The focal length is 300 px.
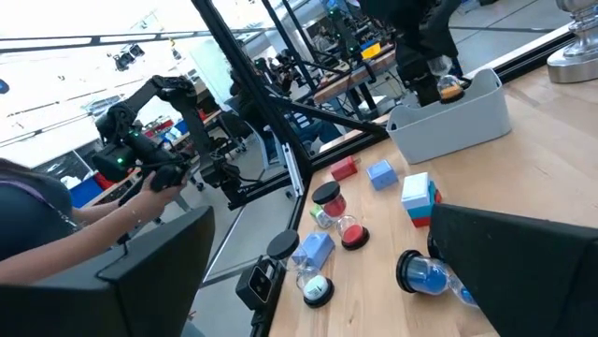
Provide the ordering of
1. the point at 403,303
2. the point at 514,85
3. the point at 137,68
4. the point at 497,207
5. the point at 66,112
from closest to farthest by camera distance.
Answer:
the point at 403,303, the point at 497,207, the point at 514,85, the point at 66,112, the point at 137,68

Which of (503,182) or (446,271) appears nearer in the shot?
(446,271)

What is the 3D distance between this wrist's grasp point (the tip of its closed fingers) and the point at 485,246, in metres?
0.05

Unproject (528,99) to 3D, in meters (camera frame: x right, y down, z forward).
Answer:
(0.420, -0.123, 0.546)

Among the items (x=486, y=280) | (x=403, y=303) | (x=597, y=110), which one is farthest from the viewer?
(x=597, y=110)

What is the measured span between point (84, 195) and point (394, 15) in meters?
3.21

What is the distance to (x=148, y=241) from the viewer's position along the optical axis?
7.6cm

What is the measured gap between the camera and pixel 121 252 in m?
0.07

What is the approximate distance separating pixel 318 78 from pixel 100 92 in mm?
3627

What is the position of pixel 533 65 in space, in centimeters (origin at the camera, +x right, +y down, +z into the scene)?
(50.7, -21.9, 64.4)

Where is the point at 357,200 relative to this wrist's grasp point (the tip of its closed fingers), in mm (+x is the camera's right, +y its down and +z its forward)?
(104, 45, 470)

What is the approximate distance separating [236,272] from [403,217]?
2.04 metres

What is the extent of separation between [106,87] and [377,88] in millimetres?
3766

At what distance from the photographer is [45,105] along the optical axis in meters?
3.87

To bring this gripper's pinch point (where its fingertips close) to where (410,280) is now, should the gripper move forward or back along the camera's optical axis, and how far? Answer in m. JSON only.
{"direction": "forward", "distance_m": 0.208}

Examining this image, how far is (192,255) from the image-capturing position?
0.293 ft

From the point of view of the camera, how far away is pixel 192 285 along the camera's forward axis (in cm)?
8.9

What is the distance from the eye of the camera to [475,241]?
84mm

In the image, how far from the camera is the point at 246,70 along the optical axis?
73.8cm

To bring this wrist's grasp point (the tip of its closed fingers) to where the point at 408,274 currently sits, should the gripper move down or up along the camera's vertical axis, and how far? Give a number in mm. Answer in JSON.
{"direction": "down", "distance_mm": 94}

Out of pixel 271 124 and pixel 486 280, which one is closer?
pixel 486 280

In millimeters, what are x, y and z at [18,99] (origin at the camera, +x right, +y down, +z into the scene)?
(-3435, -831, 3704)

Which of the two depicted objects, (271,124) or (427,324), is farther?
(271,124)

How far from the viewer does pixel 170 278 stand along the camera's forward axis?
0.254ft

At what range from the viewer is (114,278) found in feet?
0.19

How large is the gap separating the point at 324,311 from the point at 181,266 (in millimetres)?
347

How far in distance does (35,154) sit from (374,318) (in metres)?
4.75
